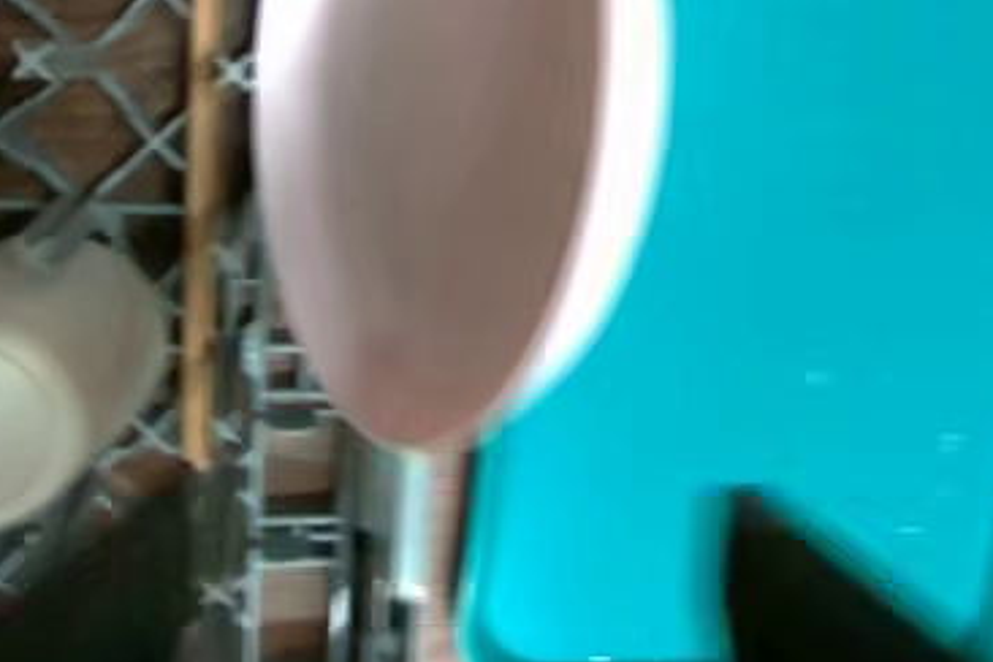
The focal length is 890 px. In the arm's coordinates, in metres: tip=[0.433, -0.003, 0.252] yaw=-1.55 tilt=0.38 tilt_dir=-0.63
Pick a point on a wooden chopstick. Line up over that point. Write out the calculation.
Wooden chopstick: pixel (207, 123)
Where the gripper would land: (315, 221)
Gap right in the picture ≈ -0.033 m
Gap up in the picture ≈ 0.029 m
Picture right, in the arm's axes = (cos(yaw), sin(yaw)) = (cos(-1.55), sin(-1.55)) = (0.021, -1.000)
Picture up, in the arm's axes = (-sin(yaw), cos(yaw)) = (1.000, 0.021)
Move = gap right × picture right + gap up × picture up = -0.033 × (0.021, -1.000) + 0.029 × (1.000, 0.021) = (0.028, 0.034) m
Target = tip + move = (0.433, -0.003) + (0.028, 0.034) = (0.461, 0.031) m
Length of the move = √(0.028² + 0.034²) = 0.044 m
Already lined up (within 0.02 m)? 0.044 ≥ 0.02, so no
